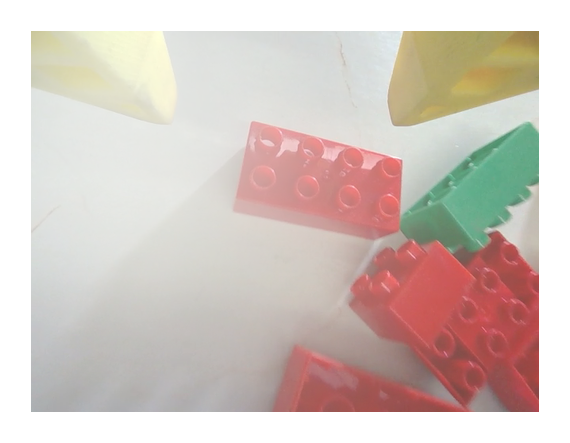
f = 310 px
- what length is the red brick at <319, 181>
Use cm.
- Somewhere around 6.1 centimetres.
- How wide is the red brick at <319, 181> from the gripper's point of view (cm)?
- Maybe 3.4 centimetres.
